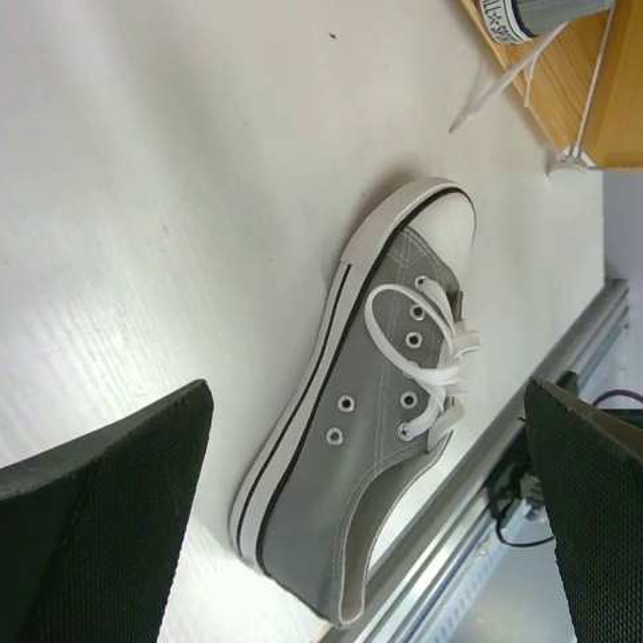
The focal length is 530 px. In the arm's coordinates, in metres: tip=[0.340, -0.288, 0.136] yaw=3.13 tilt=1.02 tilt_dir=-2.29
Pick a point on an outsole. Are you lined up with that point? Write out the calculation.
Outsole: at (273, 462)
Where the gripper would land if lowered straight down: (163, 333)
Offset right in the picture ≈ 0.051 m
Offset up in the picture ≈ -0.075 m
Picture right, in the arm's axes = (cos(yaw), sin(yaw)) = (cos(3.13), sin(3.13)) = (-1.000, 0.012)
Picture up, in the arm's axes = (-sin(yaw), cos(yaw)) = (-0.012, -1.000)
Move = offset right * picture right + offset up * picture up = 0.051 * (-1.000, 0.012) + (-0.075) * (-0.012, -1.000) = (-0.050, 0.076) m
New position = tip + move = (0.340, -0.288) + (-0.050, 0.076) = (0.290, -0.212) m
Length of the move = sqrt((-0.050)^2 + 0.076^2) = 0.091 m
Lined up (within 0.02 m)? 0.091 >= 0.02, so no
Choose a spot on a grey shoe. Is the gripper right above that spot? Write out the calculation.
Grey shoe: at (371, 414)
Where the gripper would land if lowered straight down: (163, 333)
Offset right in the picture ≈ 0.088 m
Offset up in the picture ≈ -0.049 m
Picture right, in the arm's axes = (cos(yaw), sin(yaw)) = (cos(3.13), sin(3.13)) = (-1.000, 0.012)
Picture up, in the arm's axes = (-sin(yaw), cos(yaw)) = (-0.012, -1.000)
Move = offset right * picture right + offset up * picture up = 0.088 * (-1.000, 0.012) + (-0.049) * (-0.012, -1.000) = (-0.087, 0.050) m
New position = tip + move = (0.340, -0.288) + (-0.087, 0.050) = (0.253, -0.238) m
Length of the move = sqrt((-0.087)^2 + 0.050^2) = 0.100 m
Lined up (within 0.02 m)? 0.100 >= 0.02, so no
